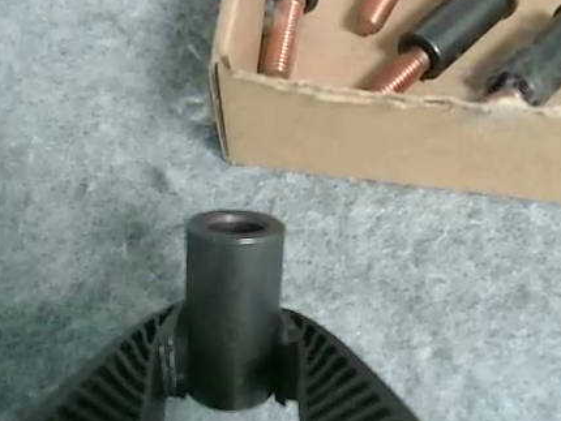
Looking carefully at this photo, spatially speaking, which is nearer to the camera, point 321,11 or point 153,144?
point 153,144

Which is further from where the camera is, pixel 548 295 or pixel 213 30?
pixel 213 30

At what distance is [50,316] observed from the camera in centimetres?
15.9

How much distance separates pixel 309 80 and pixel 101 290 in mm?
94

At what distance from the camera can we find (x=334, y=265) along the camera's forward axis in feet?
0.554

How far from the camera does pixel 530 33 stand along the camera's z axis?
0.205 metres

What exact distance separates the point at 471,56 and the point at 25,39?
5.96 inches

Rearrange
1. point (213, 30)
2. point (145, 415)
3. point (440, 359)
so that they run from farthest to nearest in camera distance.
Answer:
point (213, 30), point (440, 359), point (145, 415)

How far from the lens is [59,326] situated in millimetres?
158

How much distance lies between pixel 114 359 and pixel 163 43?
0.424 ft

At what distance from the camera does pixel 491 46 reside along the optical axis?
0.662 ft

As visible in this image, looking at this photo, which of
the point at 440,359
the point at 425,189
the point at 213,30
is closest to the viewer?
the point at 440,359

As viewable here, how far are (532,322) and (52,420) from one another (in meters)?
0.128

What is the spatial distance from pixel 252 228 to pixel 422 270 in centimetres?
7.5

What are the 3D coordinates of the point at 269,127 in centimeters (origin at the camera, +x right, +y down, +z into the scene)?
(-0.3, -2.2, 15.8)

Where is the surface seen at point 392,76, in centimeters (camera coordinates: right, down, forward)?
(3.5, -4.2, 18.5)

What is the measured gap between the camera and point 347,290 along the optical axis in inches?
6.53

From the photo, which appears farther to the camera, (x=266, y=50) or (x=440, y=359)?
(x=266, y=50)

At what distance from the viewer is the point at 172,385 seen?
0.356 ft

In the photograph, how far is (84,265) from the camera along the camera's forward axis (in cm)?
16.6

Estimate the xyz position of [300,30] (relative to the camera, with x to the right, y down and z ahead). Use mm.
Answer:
(7, -62, 203)

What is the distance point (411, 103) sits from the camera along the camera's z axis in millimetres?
139

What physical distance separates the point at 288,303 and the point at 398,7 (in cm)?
11.4
